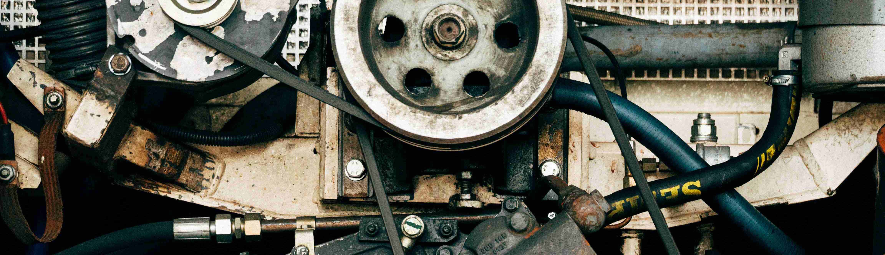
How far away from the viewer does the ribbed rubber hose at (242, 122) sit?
107.0 cm.
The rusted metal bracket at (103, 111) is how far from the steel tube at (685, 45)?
60.1 cm.
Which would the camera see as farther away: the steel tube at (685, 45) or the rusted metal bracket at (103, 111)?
The steel tube.
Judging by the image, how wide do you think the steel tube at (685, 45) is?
4.4 cm.
